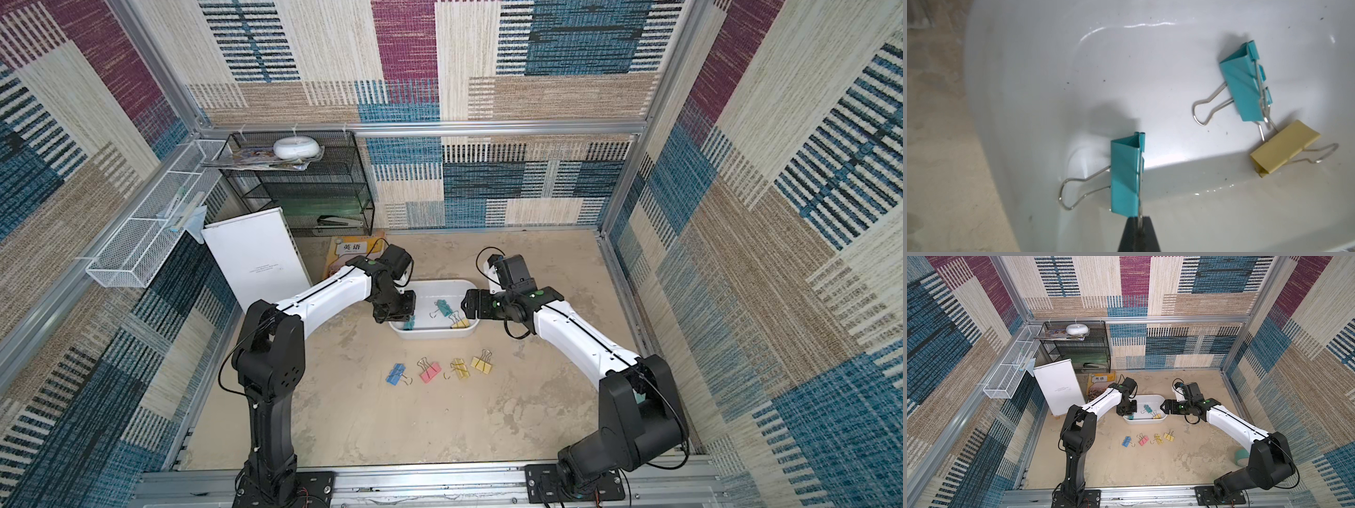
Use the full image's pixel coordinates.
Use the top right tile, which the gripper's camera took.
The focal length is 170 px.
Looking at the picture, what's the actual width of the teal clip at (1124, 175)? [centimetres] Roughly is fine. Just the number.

2

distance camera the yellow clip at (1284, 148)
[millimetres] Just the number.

148

